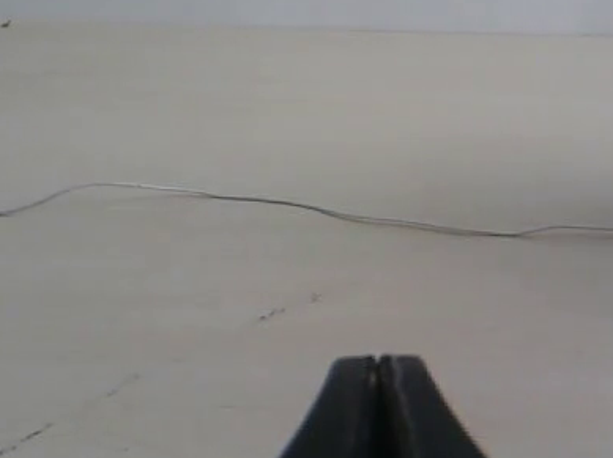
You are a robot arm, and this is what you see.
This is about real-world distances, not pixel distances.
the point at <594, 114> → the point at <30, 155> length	38 cm
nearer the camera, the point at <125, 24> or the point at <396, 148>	The point at <396, 148>
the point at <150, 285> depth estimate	40 cm
